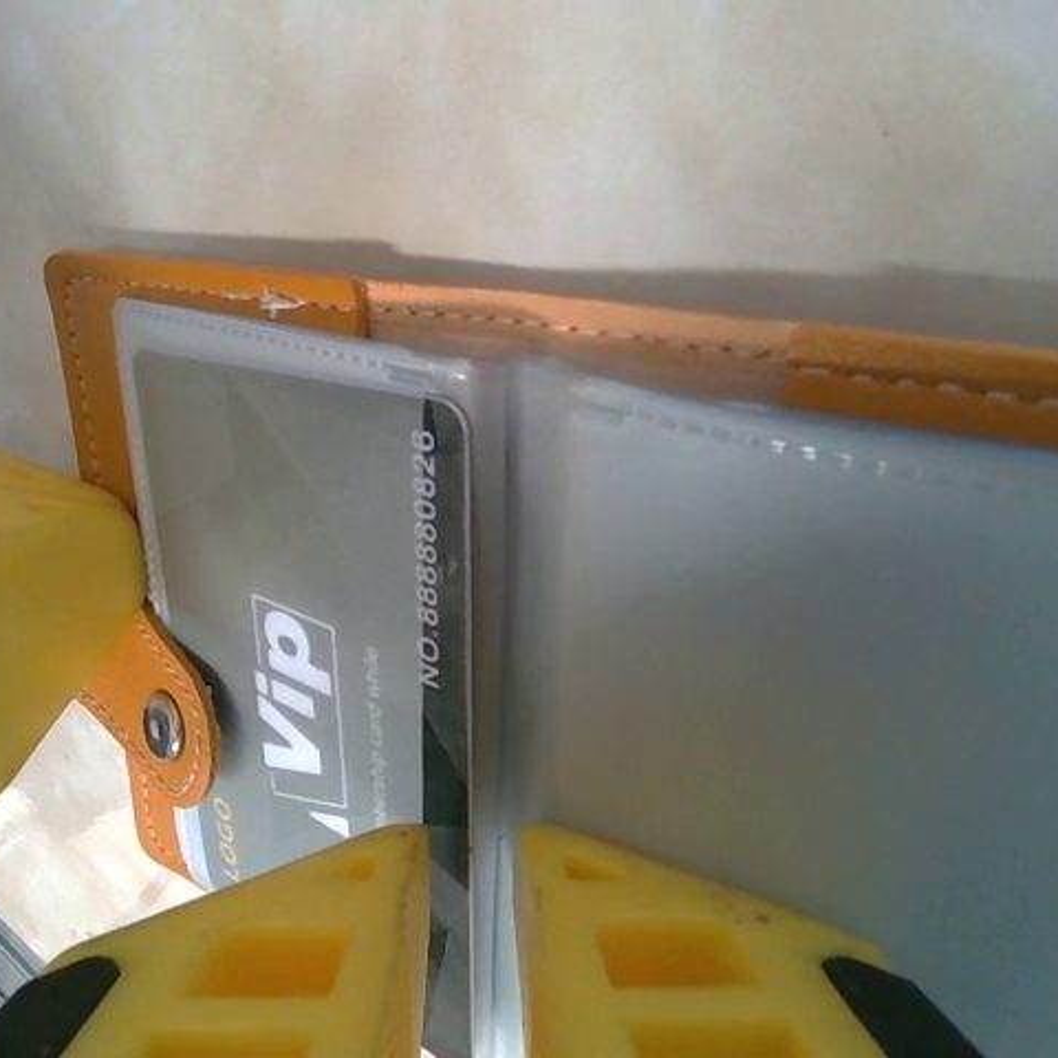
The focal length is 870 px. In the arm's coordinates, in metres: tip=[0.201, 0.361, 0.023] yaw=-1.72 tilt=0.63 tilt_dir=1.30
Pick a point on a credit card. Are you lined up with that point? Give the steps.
Credit card: at (311, 640)
Spot straight below the gripper: (497, 841)
Gap right in the image ≈ -0.027 m
Gap up in the image ≈ 0.016 m
Image right, in the arm's axes = (cos(yaw), sin(yaw)) = (cos(-1.72), sin(-1.72)) = (-0.149, -0.989)
Image up, in the arm's axes = (-sin(yaw), cos(yaw)) = (0.989, -0.149)
Move = gap right × image right + gap up × image up = -0.027 × (-0.149, -0.989) + 0.016 × (0.989, -0.149) = (0.020, 0.024) m
New position = tip + move = (0.201, 0.361) + (0.020, 0.024) = (0.221, 0.385) m
Length of the move = √(0.020² + 0.024²) = 0.031 m
Lined up (within 0.02 m)? 0.031 ≥ 0.02, so no
